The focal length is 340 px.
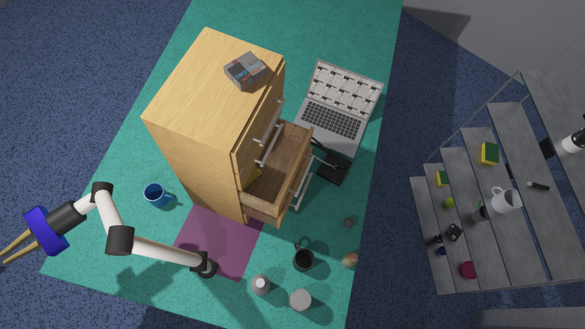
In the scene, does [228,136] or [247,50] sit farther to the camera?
[247,50]

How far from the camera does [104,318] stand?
185.7cm

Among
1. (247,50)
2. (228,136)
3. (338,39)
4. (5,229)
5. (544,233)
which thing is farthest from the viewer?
(5,229)

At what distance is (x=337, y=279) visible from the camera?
1.292 metres

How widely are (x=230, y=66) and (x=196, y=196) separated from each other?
59.2 centimetres

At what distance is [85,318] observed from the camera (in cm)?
185.0

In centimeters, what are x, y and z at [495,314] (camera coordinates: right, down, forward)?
(108.3, 80.0, 180.7)

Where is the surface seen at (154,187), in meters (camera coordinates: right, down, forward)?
(-0.547, 0.092, 1.341)

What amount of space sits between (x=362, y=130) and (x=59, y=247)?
3.985 feet

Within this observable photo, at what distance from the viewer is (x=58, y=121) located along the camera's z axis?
2324mm

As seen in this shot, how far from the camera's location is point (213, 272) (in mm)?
1236

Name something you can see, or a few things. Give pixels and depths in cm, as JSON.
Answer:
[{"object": "mug", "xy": [303, 258], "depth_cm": 131.0}, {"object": "jar", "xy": [300, 299], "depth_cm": 114.1}, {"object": "bottle", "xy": [349, 260], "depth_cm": 123.1}]

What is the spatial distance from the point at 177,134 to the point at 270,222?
52.2 cm

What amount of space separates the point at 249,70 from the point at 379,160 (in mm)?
1734

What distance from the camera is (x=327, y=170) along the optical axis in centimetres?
144.6

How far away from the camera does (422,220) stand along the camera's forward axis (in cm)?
222.5

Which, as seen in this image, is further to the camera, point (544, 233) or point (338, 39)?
point (338, 39)

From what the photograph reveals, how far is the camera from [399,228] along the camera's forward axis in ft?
7.211
